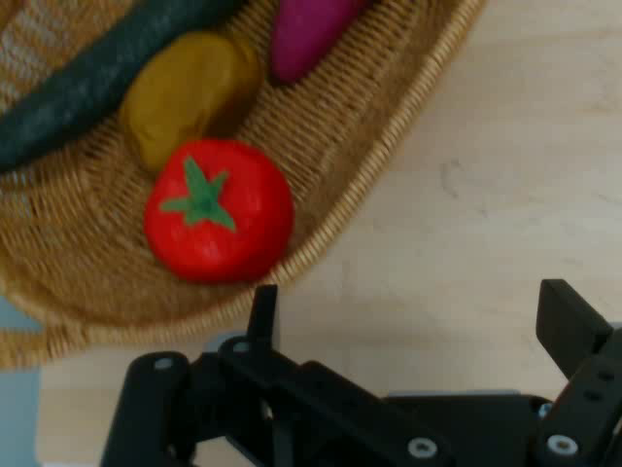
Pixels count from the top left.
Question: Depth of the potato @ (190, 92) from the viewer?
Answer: 0.299 metres.

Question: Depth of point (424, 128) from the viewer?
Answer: 0.323 metres.

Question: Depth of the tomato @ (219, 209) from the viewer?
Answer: 0.276 metres.

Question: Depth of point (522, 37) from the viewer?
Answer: 0.321 metres.

